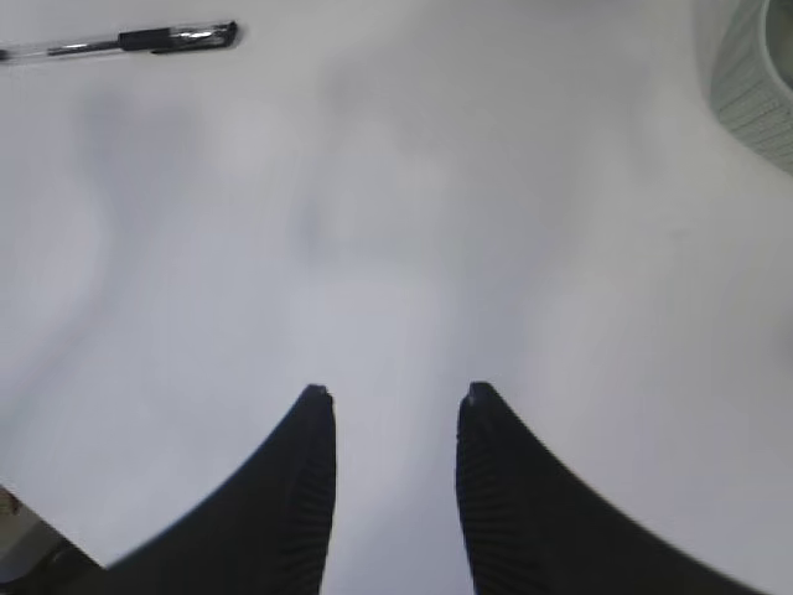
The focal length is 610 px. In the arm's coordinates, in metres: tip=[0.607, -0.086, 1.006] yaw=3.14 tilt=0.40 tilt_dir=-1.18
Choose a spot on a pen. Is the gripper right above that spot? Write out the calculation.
Pen: pixel (169, 40)
Where the gripper would land: (447, 296)
Error right in the image ≈ -0.157 m
Error up in the image ≈ 0.144 m
Image right, in the arm's axes = (cos(yaw), sin(yaw)) = (cos(3.14), sin(3.14)) = (-1.000, 0.002)
Image up, in the arm's axes = (-sin(yaw), cos(yaw)) = (-0.002, -1.000)
Move = error right × image right + error up × image up = -0.157 × (-1.000, 0.002) + 0.144 × (-0.002, -1.000) = (0.157, -0.144) m
New position = tip + move = (0.607, -0.086) + (0.157, -0.144) = (0.764, -0.230) m
Length of the move = √(0.157² + (-0.144)²) = 0.213 m
Lined up (within 0.02 m)? 0.213 ≥ 0.02, so no
